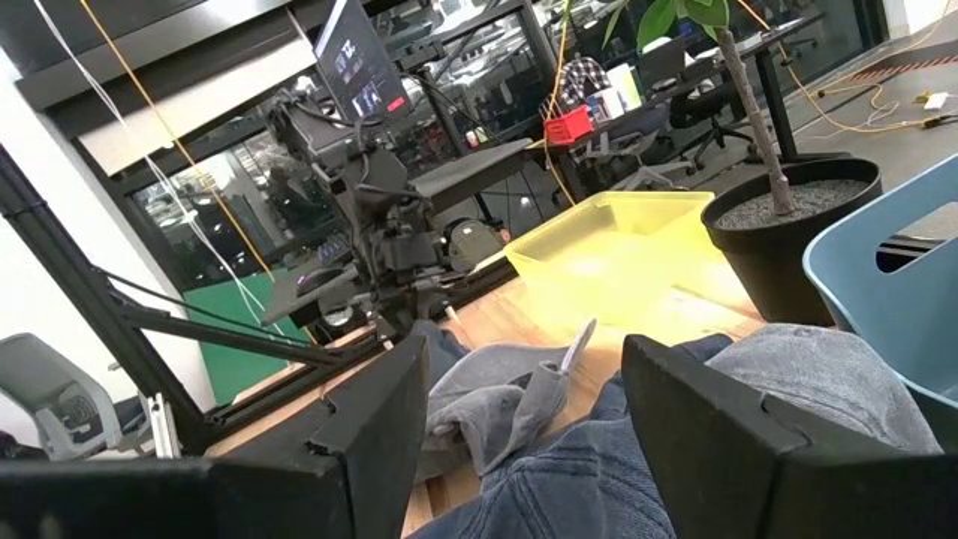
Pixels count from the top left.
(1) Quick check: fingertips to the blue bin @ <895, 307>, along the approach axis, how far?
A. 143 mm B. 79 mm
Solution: A
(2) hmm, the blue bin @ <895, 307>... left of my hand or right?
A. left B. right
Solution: B
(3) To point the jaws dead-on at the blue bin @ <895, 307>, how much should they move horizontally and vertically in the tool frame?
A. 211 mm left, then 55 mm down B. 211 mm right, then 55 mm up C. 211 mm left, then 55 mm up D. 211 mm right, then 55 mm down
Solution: D
